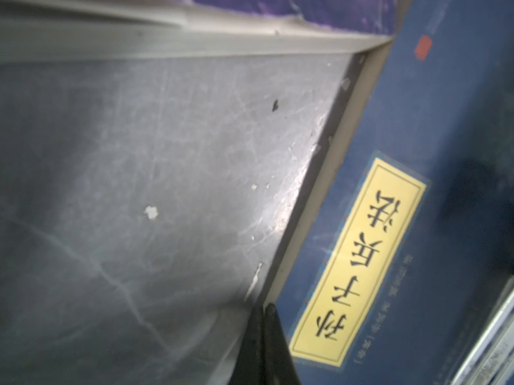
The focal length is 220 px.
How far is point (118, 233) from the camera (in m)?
0.071
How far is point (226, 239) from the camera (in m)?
0.082
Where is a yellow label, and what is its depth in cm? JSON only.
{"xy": [390, 194], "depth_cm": 8.5}
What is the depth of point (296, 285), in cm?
8.3
